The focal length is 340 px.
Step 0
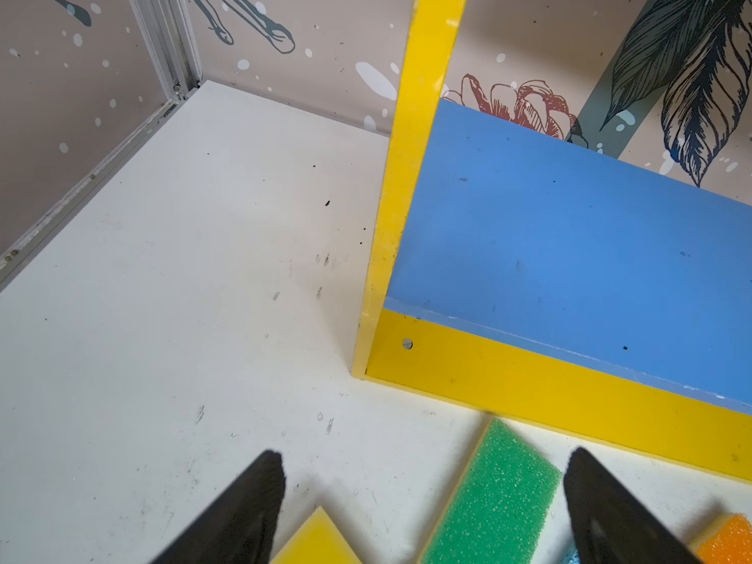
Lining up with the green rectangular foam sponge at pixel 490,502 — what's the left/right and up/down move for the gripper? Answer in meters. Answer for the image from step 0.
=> Just 0.055 metres right and 0.178 metres down.
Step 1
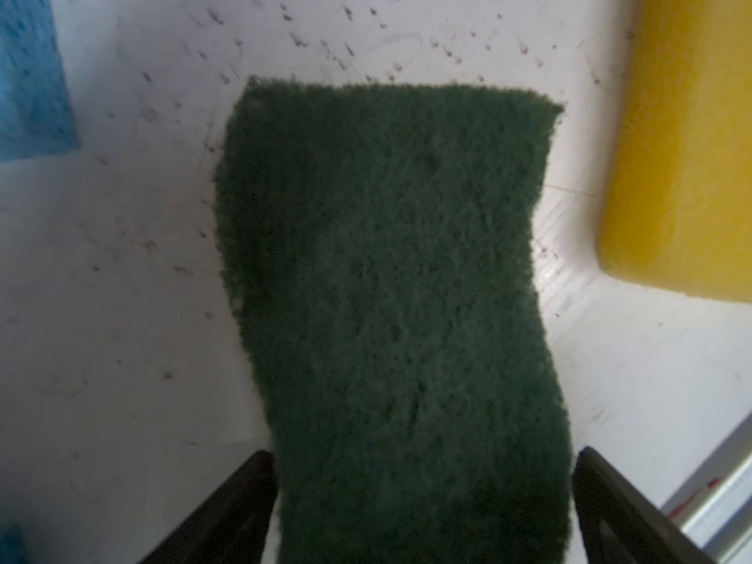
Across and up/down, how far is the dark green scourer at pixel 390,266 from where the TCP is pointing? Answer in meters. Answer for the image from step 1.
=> Correction is 0.006 metres left and 0.056 metres up.
